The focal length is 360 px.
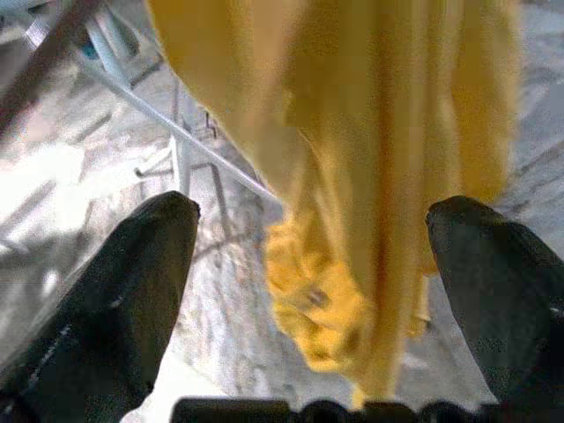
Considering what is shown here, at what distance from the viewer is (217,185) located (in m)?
1.173

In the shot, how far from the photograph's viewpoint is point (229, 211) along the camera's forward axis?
108.2 centimetres

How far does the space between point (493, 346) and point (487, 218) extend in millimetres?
27

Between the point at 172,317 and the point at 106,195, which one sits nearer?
the point at 172,317

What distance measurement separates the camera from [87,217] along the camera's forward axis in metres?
1.207

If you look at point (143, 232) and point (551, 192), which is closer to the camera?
point (143, 232)

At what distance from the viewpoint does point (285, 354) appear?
78.0cm

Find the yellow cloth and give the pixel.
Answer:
(369, 166)

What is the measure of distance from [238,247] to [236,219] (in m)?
0.100

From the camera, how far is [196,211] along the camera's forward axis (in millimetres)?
107

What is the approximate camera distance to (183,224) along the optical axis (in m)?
0.092

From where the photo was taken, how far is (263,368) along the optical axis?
77.1 centimetres

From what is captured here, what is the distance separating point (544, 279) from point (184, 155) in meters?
0.813

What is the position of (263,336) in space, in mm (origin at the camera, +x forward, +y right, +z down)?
(816, -43, 295)

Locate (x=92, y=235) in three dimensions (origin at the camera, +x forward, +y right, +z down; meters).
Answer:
(1.140, -0.608, 0.091)

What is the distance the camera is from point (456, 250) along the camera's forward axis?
0.283 ft

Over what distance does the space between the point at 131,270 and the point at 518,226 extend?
77 millimetres
